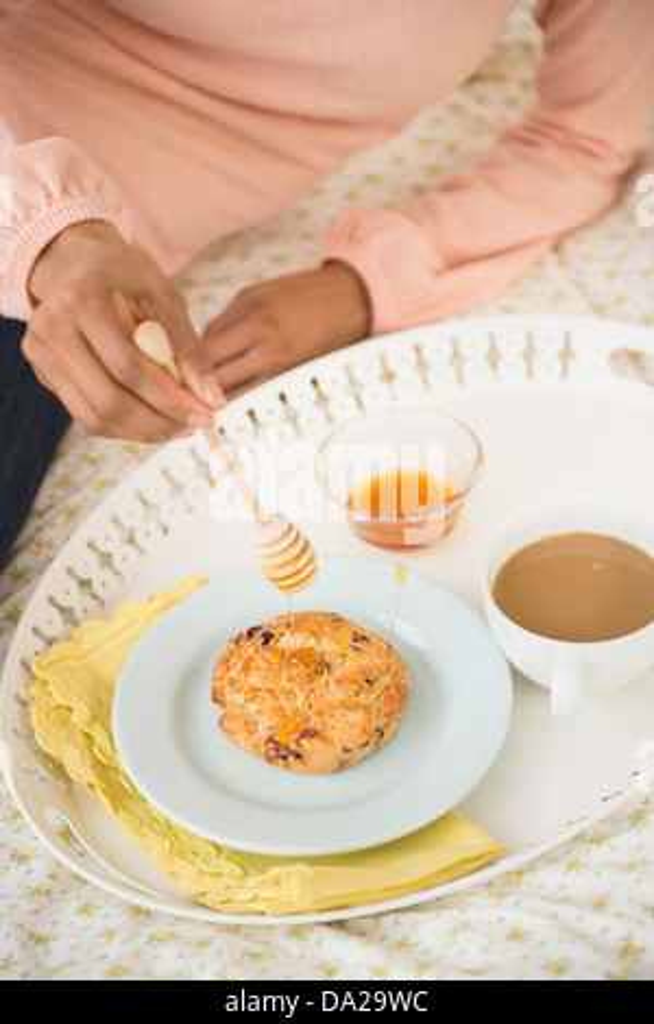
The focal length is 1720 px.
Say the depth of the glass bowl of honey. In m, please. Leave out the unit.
0.990
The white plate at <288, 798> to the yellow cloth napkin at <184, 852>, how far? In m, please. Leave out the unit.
0.056
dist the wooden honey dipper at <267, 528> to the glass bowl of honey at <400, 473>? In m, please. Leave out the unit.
0.160
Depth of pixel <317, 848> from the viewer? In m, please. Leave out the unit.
0.781
